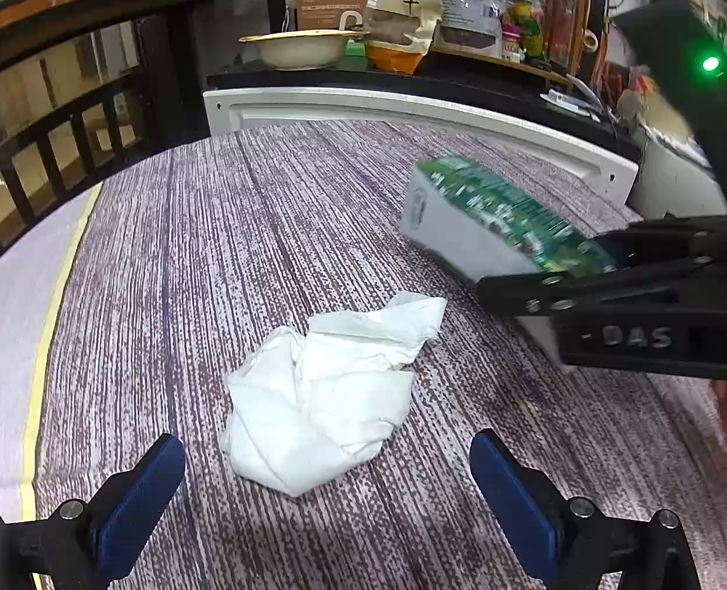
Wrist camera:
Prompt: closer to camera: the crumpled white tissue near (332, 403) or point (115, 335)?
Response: That would be the crumpled white tissue near (332, 403).

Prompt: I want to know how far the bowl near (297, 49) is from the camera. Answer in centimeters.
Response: Close to 48.0 cm.

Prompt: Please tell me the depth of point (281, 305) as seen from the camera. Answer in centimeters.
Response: It's 18.3 cm away.

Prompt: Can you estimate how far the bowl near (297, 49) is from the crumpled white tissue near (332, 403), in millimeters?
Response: approx 581 mm

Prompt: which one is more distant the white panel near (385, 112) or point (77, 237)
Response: The farther one is the white panel near (385, 112).

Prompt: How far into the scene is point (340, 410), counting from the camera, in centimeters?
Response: Roughly 11.7 cm from the viewpoint.

